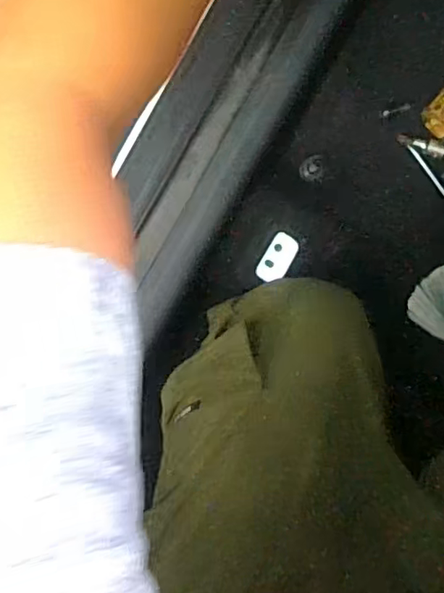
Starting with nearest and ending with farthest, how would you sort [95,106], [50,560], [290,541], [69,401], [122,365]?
[50,560], [69,401], [122,365], [95,106], [290,541]

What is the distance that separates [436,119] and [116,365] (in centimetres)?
53.7

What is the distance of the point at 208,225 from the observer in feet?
1.94

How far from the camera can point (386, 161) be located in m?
0.67

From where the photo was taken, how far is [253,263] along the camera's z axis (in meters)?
0.64

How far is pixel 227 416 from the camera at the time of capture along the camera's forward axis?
505mm

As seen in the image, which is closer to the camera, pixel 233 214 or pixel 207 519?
pixel 207 519

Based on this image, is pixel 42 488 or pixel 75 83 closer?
pixel 42 488

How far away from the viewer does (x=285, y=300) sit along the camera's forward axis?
560mm

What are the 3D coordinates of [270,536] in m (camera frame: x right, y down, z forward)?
(0.040, 0.183, 0.467)

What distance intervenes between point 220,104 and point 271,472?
0.35 m

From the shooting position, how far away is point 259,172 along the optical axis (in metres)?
0.61

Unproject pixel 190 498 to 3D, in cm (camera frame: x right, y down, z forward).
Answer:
(-2.3, 15.7, 47.9)

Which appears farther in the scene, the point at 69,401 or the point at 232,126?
the point at 232,126

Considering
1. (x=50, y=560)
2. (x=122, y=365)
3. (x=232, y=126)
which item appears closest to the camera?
(x=50, y=560)

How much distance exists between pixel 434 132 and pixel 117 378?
0.56m

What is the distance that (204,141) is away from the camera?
576mm

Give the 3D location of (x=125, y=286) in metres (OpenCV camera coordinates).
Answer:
(-0.035, -0.004, 0.213)

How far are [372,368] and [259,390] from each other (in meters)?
0.12

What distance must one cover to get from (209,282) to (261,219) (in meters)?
0.09

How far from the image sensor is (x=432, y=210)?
66.6 cm

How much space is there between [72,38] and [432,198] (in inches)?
21.32

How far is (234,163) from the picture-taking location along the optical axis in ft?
1.90
